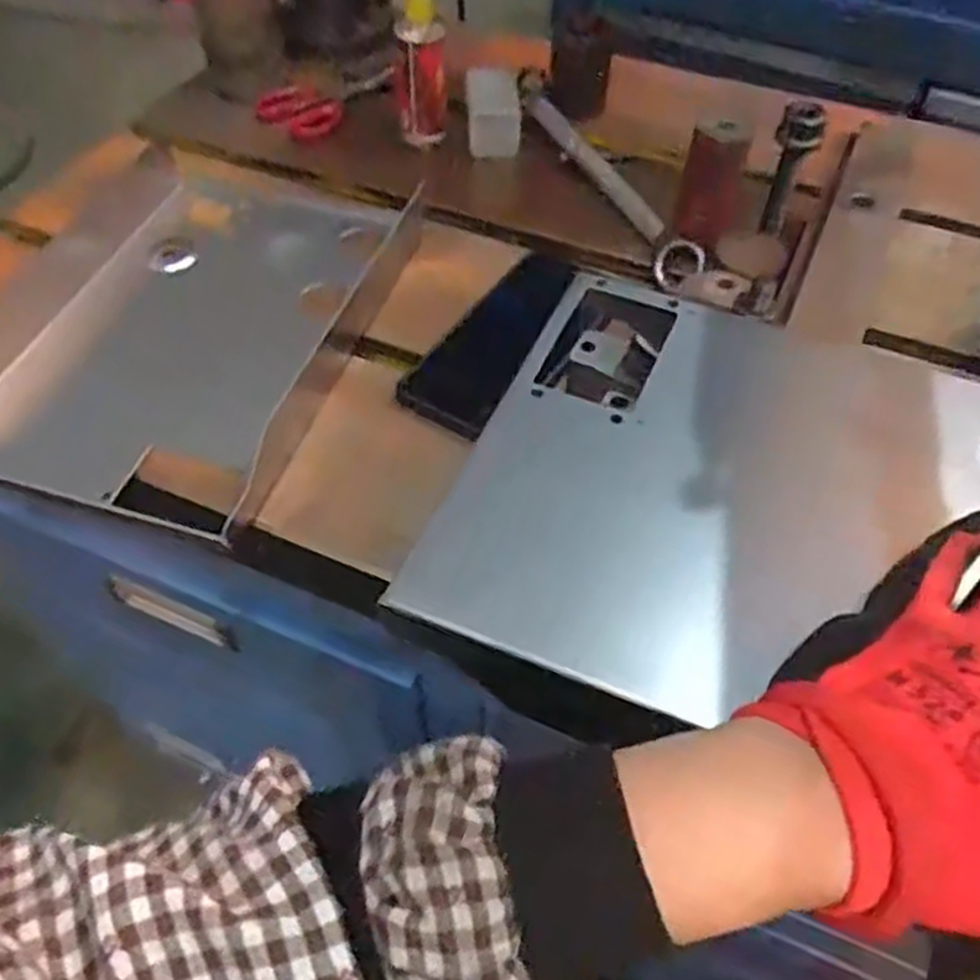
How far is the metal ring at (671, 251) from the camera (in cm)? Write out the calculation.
Opposite edges: (652, 275), (702, 247)
Actual size ≈ 4.0 cm
Size in pixels = √((702 - 652)² + (275 - 247)²) = 57 px
Focal length ≈ 870 px
Distance from the camera = focal length × actual size / size in pixels = 870 × 4.0 / 57 = 61.1 cm
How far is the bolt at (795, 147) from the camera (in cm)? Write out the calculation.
Opposite edges: (812, 102), (759, 232)
Actual size ≈ 8.6 cm
Size in pixels = √((812 - 759)² + (232 - 102)²) = 140 px
Distance from the camera = focal length × actual size / size in pixels = 870 × 8.6 / 140 = 53.4 cm
